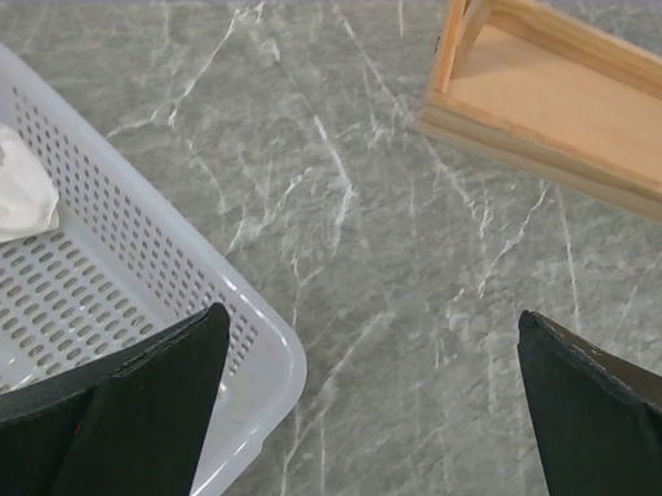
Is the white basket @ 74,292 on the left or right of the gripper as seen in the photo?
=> left
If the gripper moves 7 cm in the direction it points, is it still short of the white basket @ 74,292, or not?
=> yes
